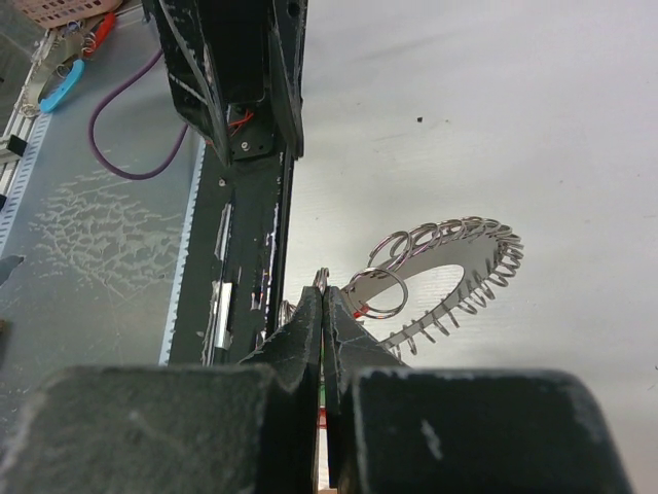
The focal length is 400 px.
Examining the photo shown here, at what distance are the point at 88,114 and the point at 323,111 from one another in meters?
0.43

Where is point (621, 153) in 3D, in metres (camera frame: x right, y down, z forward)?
(0.255, -0.082, 0.346)

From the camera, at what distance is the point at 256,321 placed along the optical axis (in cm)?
40.9

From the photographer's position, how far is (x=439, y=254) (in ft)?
0.53

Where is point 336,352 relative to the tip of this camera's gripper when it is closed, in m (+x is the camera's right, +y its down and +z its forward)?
(0.003, 0.005, -0.064)

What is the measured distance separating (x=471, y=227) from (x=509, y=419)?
0.14 metres

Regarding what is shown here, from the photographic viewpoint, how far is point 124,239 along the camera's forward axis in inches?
20.31

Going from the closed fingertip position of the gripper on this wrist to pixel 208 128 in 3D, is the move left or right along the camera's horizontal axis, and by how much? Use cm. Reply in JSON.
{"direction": "left", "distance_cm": 7.0}

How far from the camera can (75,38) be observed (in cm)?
71.6

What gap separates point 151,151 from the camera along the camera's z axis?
56.4 cm

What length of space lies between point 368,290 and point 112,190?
52.3 centimetres

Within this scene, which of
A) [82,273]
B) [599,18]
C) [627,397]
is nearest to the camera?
[627,397]

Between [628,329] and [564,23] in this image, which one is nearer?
[628,329]

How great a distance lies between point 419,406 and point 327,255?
0.38 metres

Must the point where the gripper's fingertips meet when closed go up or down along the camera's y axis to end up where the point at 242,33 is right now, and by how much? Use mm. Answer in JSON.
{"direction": "up", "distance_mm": 147}

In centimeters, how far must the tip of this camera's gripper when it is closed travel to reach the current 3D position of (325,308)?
3.1

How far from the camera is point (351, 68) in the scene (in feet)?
1.62

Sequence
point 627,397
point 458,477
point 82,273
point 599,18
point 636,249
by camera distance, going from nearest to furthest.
1. point 458,477
2. point 627,397
3. point 636,249
4. point 599,18
5. point 82,273

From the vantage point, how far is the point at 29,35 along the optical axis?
0.80 m

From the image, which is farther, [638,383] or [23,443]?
[638,383]

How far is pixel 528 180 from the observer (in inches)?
14.42

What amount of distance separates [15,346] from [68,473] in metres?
0.63

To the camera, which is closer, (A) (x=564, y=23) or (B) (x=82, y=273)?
(A) (x=564, y=23)

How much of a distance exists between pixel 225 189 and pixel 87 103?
37.4cm

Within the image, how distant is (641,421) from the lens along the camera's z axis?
0.28 m

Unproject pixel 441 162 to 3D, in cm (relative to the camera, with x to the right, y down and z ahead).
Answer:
(11.3, -8.7, 40.4)

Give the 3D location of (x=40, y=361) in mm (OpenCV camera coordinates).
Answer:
(-354, 139, 487)
